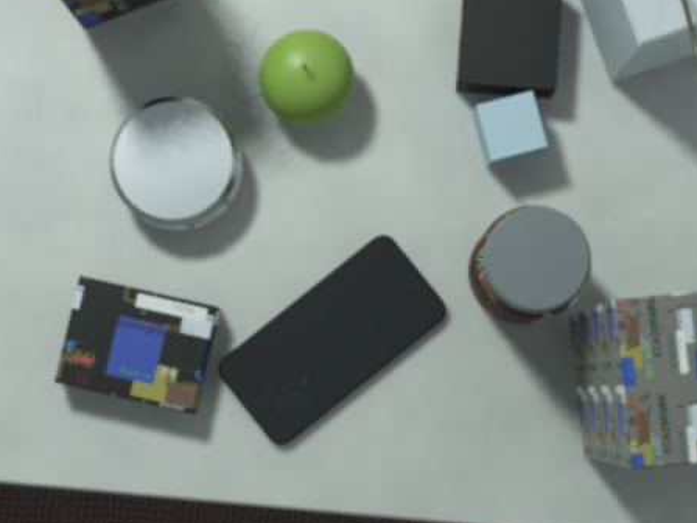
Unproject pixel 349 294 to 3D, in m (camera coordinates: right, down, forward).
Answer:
(0.000, 0.022, 1.010)

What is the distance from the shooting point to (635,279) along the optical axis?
1017 mm

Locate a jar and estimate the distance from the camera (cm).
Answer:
(529, 265), 91.1 cm

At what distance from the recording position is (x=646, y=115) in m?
1.03

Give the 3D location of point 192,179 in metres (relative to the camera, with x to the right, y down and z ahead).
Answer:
(-0.101, -0.053, 0.991)

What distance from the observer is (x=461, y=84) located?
1003mm

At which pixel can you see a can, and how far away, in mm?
(176,164), 992 mm

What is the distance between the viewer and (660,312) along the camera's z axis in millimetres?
836

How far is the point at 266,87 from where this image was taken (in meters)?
0.99

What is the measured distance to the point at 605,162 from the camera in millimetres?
1024

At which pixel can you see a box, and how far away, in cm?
(658, 380), 83.3 cm

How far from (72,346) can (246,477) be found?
0.470ft

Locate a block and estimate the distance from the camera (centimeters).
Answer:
(509, 129), 98.9 centimeters

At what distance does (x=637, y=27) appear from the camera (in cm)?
91.9

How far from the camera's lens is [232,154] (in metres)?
0.99
